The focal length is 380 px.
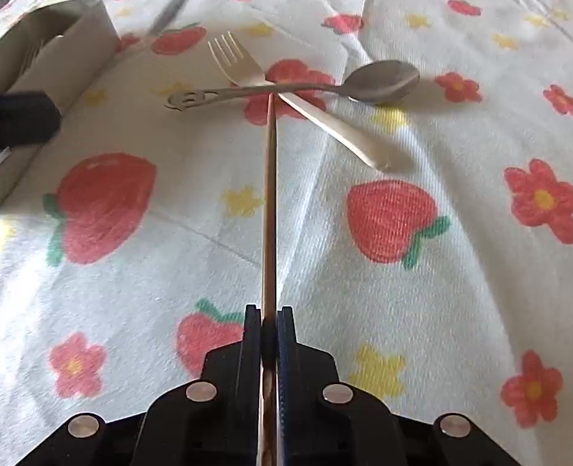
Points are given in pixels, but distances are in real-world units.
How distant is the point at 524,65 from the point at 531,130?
83 mm

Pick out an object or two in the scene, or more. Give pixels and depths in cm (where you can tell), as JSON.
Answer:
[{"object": "fork", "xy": [240, 65], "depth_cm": 25.3}, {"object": "thin chopstick", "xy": [269, 205]}]

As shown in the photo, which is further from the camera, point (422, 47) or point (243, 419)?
point (422, 47)

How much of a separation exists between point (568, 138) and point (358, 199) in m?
0.167

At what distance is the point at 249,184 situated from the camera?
0.655ft

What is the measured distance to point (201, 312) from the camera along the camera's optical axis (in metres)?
0.166

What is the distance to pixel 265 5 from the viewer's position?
0.303 meters

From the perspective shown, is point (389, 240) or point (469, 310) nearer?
point (469, 310)

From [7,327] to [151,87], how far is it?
0.636 ft

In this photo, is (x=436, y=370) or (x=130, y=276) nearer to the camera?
(x=436, y=370)

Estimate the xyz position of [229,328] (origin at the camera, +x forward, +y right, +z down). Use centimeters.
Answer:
(16.2, -2.5, 4.2)

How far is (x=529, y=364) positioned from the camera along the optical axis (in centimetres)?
14.0

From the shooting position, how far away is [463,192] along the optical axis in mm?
187

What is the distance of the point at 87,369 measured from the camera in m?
0.155

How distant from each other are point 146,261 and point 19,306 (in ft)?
0.282

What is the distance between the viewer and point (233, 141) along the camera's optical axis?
21.7cm

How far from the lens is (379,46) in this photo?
0.257m

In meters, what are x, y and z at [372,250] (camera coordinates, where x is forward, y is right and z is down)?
(0.175, 0.040, 0.008)
